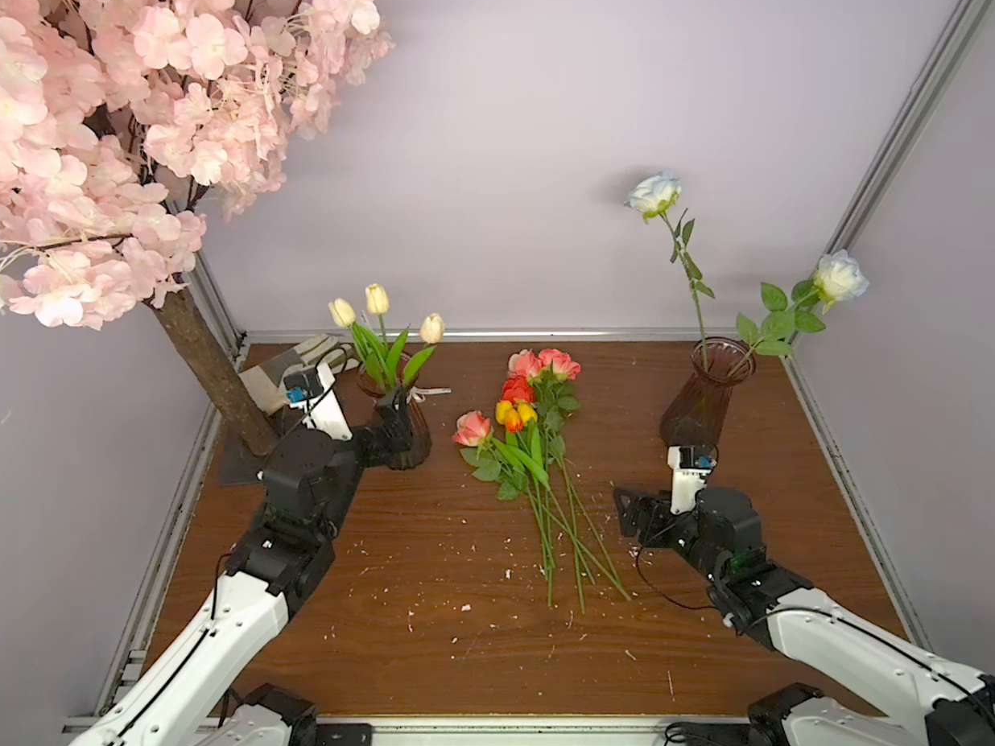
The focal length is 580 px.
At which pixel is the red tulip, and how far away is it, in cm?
(518, 389), 107.8 cm
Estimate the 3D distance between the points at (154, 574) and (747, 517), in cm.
91.6
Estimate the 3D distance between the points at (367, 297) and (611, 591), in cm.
57.5
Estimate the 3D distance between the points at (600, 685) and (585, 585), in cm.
13.8
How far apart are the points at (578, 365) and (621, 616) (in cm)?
46.8
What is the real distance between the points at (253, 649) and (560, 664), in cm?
46.8
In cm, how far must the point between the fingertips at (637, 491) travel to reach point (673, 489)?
10.1
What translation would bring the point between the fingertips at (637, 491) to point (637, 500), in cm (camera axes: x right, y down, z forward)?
-2.8, -0.6, -9.7
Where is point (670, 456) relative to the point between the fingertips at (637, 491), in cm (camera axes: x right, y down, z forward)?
2.4, -6.1, -7.8
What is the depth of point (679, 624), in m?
0.859
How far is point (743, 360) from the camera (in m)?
0.911
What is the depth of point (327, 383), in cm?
65.2
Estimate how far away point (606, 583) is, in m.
0.884
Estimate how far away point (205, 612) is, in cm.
50.8
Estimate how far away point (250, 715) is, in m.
0.633
